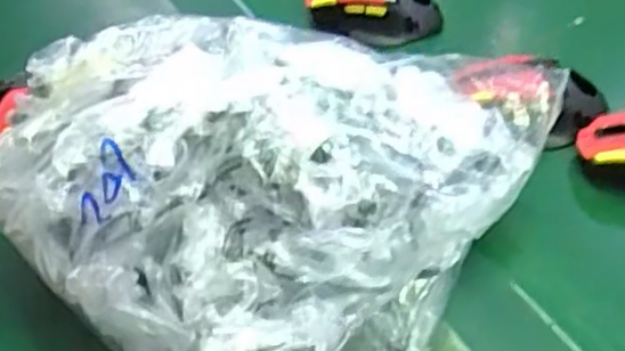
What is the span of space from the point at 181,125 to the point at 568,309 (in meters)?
0.254

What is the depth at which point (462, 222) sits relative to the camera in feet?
1.468

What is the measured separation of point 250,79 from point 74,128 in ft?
0.345

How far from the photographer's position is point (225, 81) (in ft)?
1.496

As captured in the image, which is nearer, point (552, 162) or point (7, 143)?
point (7, 143)

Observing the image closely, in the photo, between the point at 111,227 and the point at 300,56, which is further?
the point at 300,56

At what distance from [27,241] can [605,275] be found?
1.155ft

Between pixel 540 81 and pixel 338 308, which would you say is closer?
pixel 338 308

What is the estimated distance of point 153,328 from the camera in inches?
16.29

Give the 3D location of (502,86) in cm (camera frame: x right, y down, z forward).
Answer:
(12.1, -5.7, 49.0)

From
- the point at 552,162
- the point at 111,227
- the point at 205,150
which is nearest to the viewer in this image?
the point at 111,227

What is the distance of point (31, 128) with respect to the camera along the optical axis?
46.7cm

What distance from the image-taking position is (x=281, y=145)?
434 millimetres

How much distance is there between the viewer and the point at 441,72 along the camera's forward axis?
0.488 meters

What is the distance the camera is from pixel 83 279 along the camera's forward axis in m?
0.416

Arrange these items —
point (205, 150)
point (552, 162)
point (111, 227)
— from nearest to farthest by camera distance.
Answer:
point (111, 227), point (205, 150), point (552, 162)

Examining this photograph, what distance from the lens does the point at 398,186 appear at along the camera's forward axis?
44.6cm

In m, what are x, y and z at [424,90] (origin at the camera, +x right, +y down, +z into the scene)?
(0.070, -0.053, 0.482)

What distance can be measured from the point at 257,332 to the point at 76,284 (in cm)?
10.3

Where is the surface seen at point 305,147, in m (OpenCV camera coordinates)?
(-0.004, -0.016, 0.436)

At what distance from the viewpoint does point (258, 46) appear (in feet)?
1.579

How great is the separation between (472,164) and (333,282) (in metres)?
0.114

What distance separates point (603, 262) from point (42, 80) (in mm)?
386
